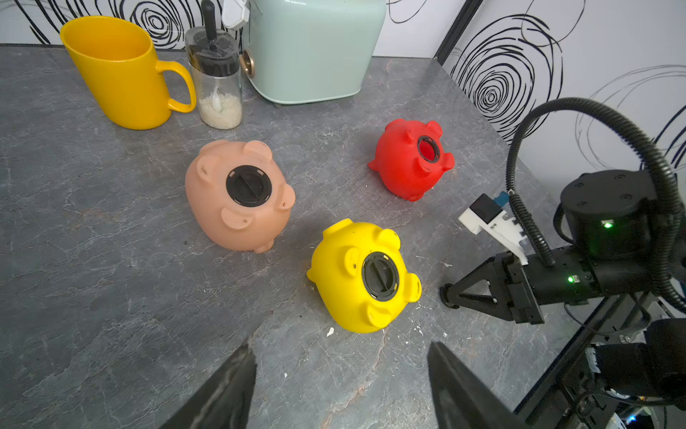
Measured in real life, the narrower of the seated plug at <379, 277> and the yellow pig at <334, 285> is the seated plug.
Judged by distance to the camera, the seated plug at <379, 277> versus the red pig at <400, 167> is closer.
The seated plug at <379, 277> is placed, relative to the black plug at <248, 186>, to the right in this shot.
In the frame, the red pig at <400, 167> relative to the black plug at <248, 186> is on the right.
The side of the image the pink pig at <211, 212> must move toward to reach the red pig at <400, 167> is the right.
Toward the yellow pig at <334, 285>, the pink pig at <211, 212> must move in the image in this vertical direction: down.
